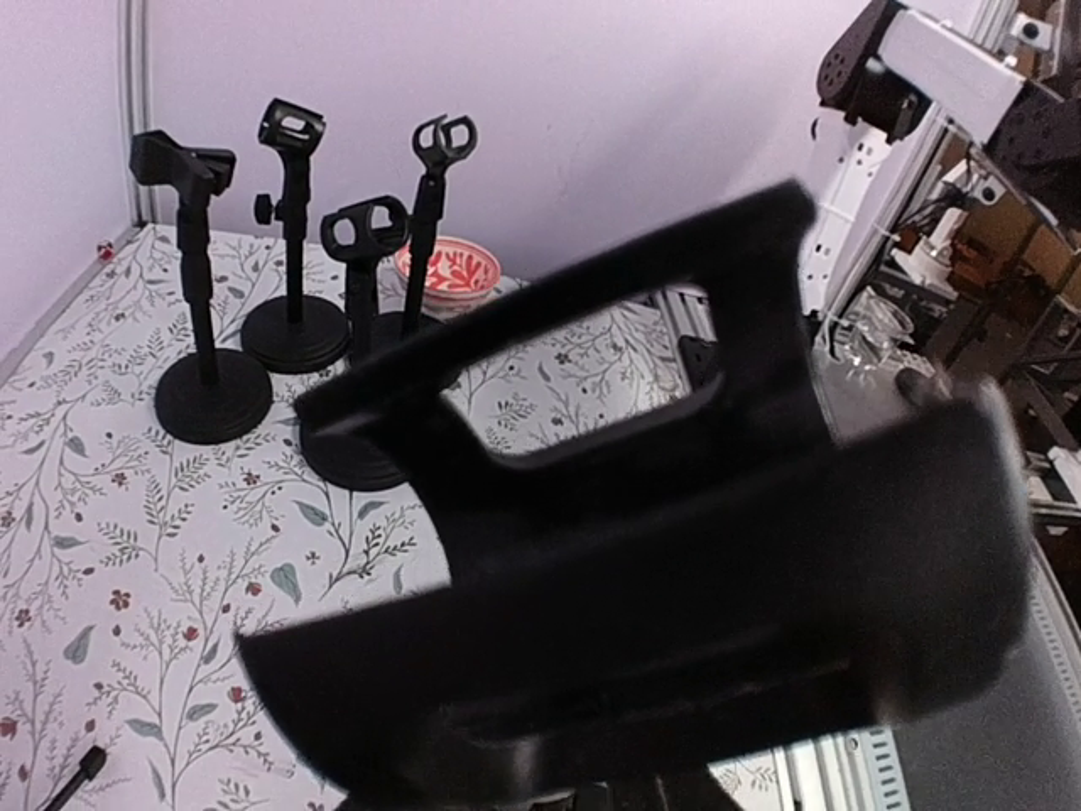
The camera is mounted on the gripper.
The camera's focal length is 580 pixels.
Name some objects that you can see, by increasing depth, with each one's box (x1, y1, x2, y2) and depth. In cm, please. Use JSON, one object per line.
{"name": "black stick", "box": [177, 203, 220, 385], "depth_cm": 34.1}
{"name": "black stick", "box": [345, 260, 378, 363], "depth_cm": 36.6}
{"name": "black stick", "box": [402, 171, 446, 338], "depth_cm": 45.3}
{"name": "black stick", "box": [285, 238, 304, 324], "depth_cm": 46.8}
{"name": "red patterned bowl", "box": [394, 237, 502, 302], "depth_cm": 64.6}

